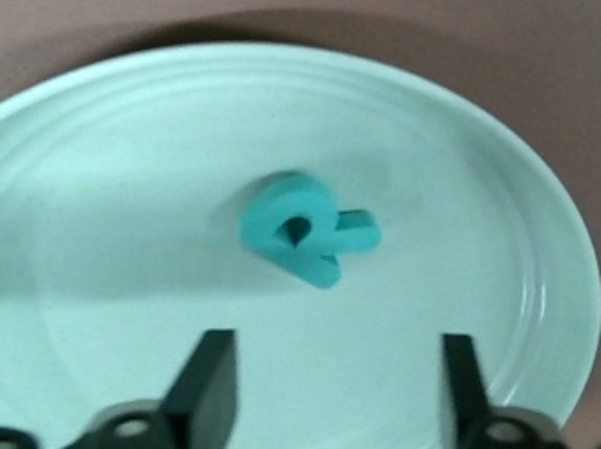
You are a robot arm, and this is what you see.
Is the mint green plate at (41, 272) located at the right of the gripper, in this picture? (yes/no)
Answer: No.
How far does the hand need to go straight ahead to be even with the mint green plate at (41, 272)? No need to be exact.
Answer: About 3 cm.
